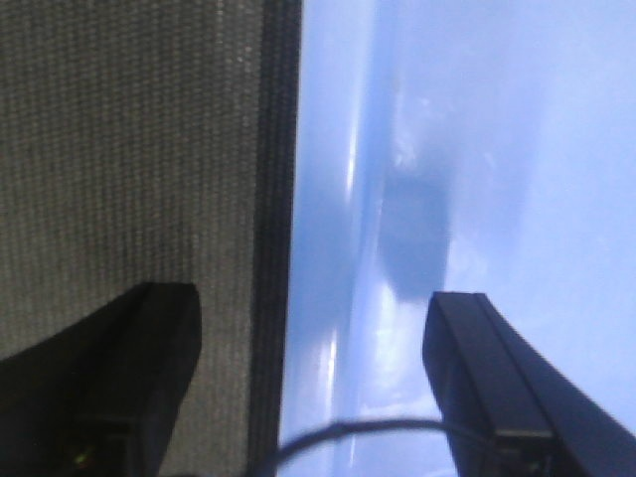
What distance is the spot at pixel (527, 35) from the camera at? about 0.124 meters
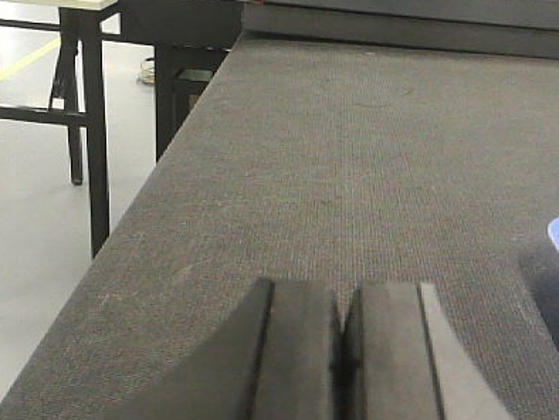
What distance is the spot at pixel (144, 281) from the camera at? about 0.383 meters
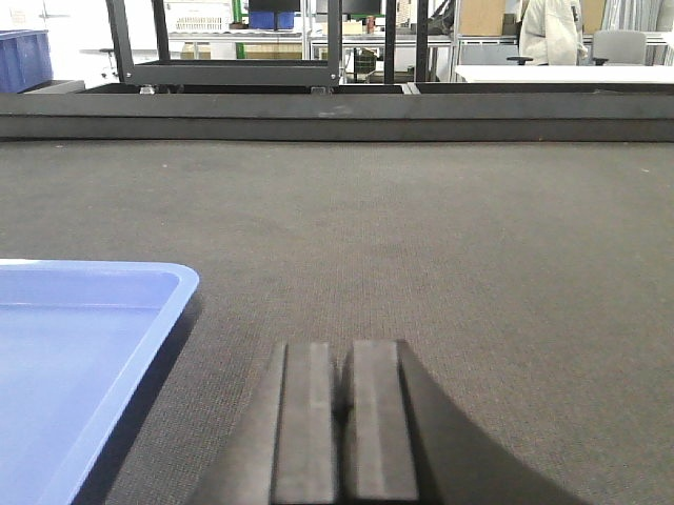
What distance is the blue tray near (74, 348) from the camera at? about 0.366 meters
